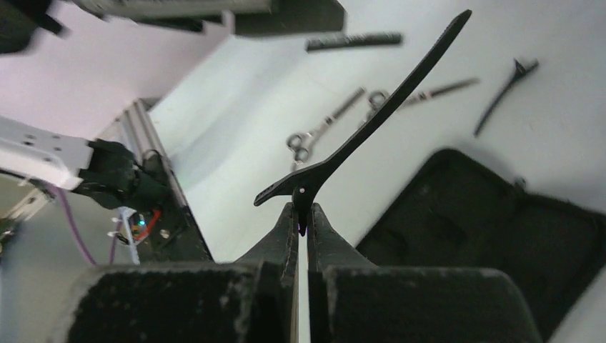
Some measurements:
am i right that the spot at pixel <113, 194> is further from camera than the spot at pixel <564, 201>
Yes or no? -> Yes
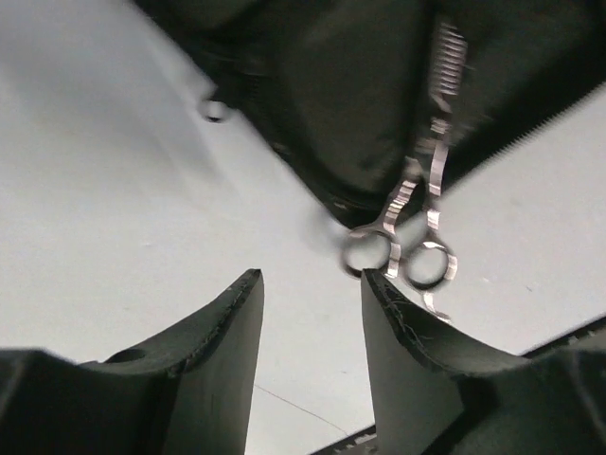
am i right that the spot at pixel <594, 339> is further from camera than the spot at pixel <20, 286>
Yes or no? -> Yes
